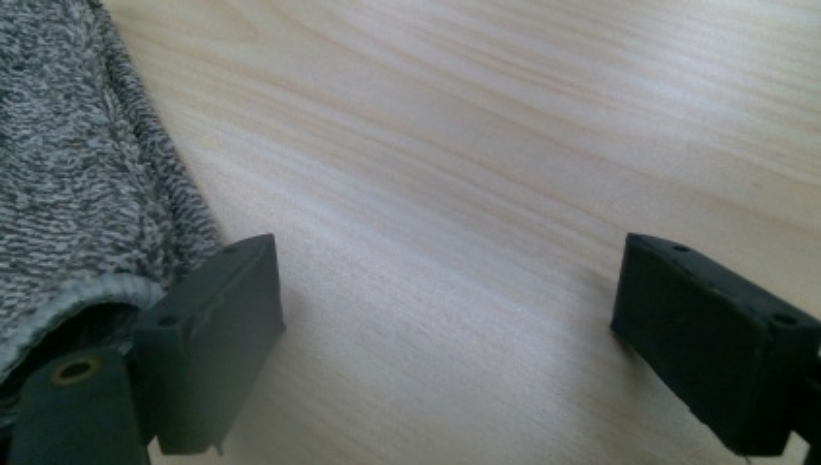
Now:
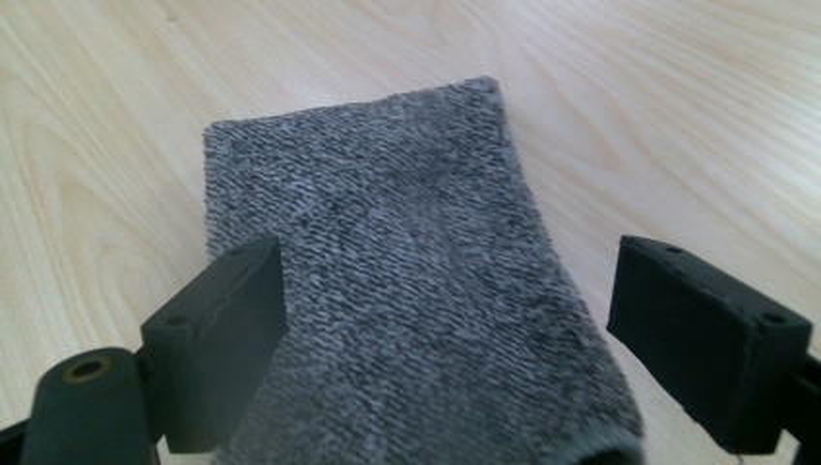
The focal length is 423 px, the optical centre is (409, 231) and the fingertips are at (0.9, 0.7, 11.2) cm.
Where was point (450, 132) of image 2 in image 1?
[8, 23]
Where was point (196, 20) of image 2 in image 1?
out of view
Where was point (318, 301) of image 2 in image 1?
out of view
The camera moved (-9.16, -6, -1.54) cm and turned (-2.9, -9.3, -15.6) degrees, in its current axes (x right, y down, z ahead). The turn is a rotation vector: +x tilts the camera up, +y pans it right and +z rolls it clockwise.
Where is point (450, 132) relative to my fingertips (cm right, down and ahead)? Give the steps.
Match in image 1: (8, 23)
Lens distortion: small
With the camera's turn undone = (8, 23) rotated by (2.9, 9.3, 15.6) degrees = (175, -62)
Shift in x = 175 - 450 = -275 px
Pixels from centre = 175 - 409 = -234 px
Depth = (focal length · move right - pixels from centre · move ahead) / shift = (423 · (-9.16) - (-234) · (-1.54)) / (-275) = (-3874.68 - 360.36) / (-275) = -4235.04 / (-275) = 15.4 cm
Right of the camera = (x - centre x) · depth / focal length = (450 - 409) · 15.4 / 423 = 1.5 cm
Down from the camera = (y - centre y) · depth / focal length = (132 - 231) · 15.4 / 423 = -3.6 cm
Offset = (right, down, depth) - fingertips = (1.5, -3.6, 15.4) - (0.9, 0.7, 11.2) = (0.6, -4.3, 4.2) cm
Between the fingers? no
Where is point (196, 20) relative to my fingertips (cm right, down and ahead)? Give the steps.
Match in image 1: out of view, so can't triangulate
Depth by eye ≈ 21.0 cm
Right of the camera ≈ -10.7 cm
Down from the camera ≈ -10.6 cm
Offset = (right, down, depth) - fingertips = (-10.7, -10.6, 21.0) - (0.9, 0.7, 11.2) = (-11.6, -11.3, 9.8) cm
Between the fingers? no
